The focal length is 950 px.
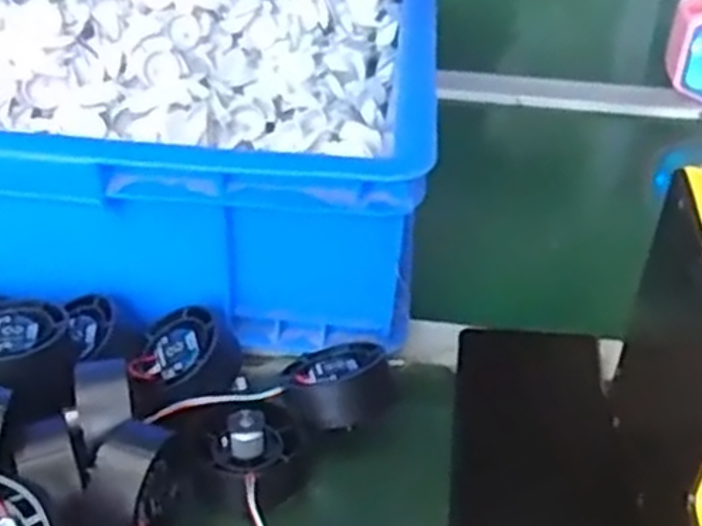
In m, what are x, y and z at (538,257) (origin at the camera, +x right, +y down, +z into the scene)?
(0.303, -0.007, 1.554)

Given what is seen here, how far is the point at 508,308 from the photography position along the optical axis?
1.609m

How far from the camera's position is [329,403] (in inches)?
17.47

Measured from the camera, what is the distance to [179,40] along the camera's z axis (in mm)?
710

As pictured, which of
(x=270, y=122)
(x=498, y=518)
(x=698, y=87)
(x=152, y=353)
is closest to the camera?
(x=498, y=518)

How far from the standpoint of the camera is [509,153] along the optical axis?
1.485 m

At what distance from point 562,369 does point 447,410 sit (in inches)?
2.55

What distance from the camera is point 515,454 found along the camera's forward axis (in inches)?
17.82

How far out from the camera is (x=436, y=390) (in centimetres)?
48.7

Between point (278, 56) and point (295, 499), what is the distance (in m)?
0.376

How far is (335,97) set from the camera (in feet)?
2.341

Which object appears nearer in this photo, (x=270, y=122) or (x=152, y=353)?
(x=152, y=353)

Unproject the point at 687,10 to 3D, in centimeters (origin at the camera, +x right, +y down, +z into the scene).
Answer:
(26.5, -19.8, 77.1)

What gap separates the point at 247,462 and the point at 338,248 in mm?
115

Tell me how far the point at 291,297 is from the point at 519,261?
111.7 cm

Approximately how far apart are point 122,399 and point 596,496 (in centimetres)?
22.0

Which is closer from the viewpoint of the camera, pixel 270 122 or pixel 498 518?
pixel 498 518

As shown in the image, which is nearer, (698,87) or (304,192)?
(304,192)

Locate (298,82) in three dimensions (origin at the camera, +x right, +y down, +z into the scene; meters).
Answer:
(-0.038, -0.129, 0.695)

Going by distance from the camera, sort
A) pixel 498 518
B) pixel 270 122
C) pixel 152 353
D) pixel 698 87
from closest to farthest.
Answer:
pixel 498 518
pixel 152 353
pixel 270 122
pixel 698 87

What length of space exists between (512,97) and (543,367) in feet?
1.198

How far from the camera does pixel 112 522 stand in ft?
1.242

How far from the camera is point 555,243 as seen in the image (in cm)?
152.7
